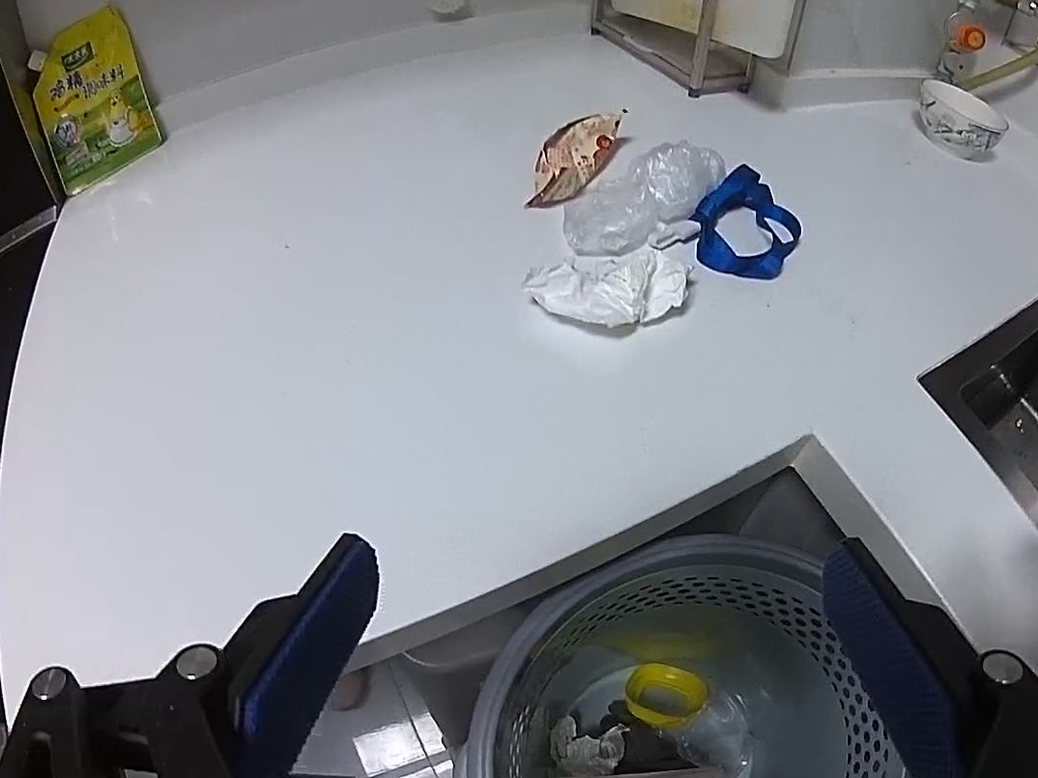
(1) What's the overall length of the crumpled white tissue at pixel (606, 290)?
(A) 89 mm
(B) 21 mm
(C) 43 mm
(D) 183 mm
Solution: (A) 89 mm
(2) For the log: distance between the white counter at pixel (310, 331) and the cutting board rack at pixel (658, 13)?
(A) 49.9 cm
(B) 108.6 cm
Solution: (A) 49.9 cm
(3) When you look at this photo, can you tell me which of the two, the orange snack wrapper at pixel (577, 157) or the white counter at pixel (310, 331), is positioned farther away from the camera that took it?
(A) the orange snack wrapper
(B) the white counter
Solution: (A) the orange snack wrapper
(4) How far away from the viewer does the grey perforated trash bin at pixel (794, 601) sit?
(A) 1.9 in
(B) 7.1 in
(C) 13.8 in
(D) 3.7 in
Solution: (C) 13.8 in
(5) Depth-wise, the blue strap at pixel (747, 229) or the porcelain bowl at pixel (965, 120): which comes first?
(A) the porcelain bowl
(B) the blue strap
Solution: (B) the blue strap
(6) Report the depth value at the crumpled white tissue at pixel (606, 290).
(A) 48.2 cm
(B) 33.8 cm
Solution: (B) 33.8 cm
